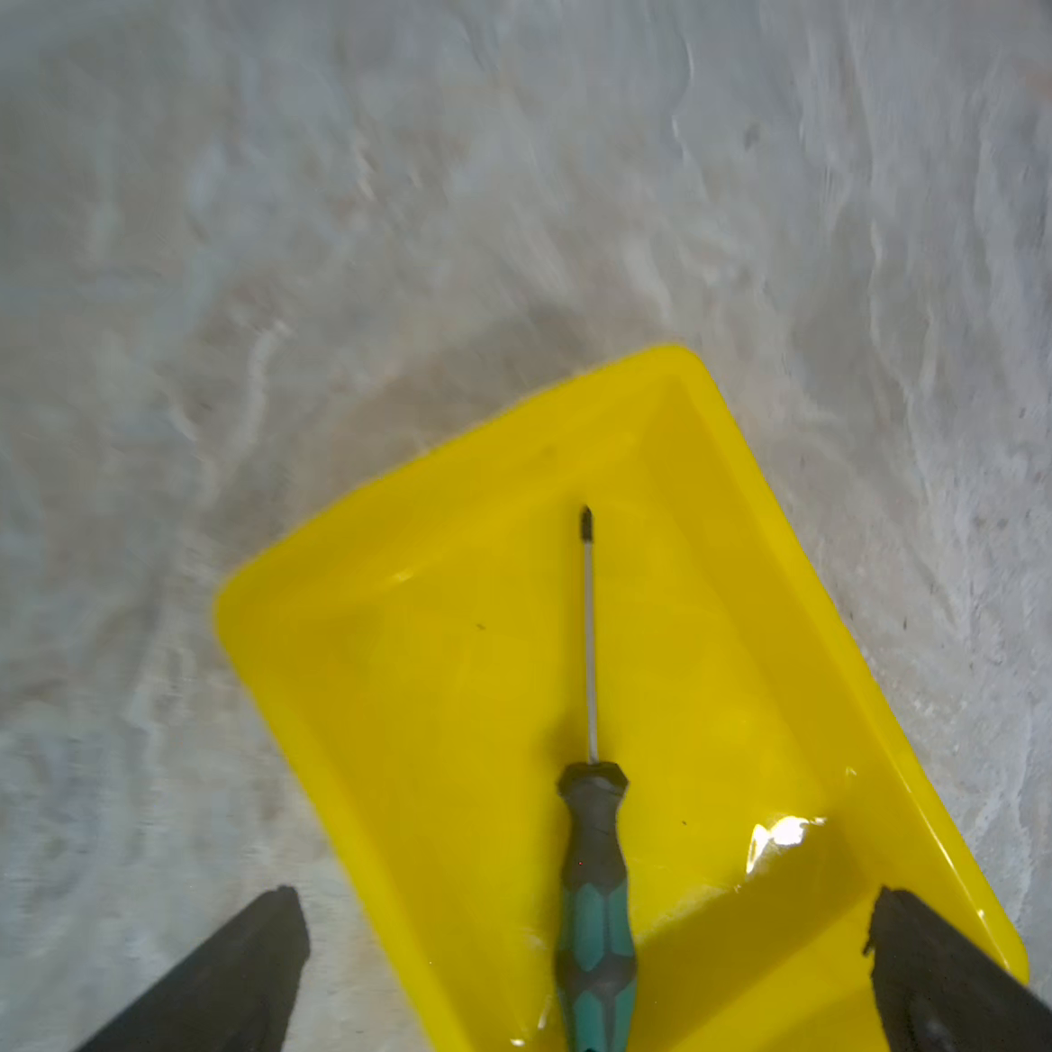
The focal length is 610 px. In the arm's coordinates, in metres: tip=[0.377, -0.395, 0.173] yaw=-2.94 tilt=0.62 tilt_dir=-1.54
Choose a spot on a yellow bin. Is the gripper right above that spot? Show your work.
Yellow bin: at (402, 624)
Going straight down, the gripper lands at: (547, 747)
Offset right in the picture ≈ -0.059 m
Offset up in the picture ≈ 0.047 m
Picture right, in the arm's axes = (cos(yaw), sin(yaw)) = (cos(-2.94), sin(-2.94)) = (-0.980, -0.200)
Picture up, in the arm's axes = (-sin(yaw), cos(yaw)) = (0.200, -0.980)
Move = offset right · picture right + offset up · picture up = -0.059 · (-0.980, -0.200) + 0.047 · (0.200, -0.980) = (0.067, -0.034) m
New position = tip + move = (0.377, -0.395) + (0.067, -0.034) = (0.444, -0.429) m
Length of the move = √(0.067² + (-0.034)²) = 0.075 m
Lined up (within 0.02 m)? 0.075 ≥ 0.02, so no
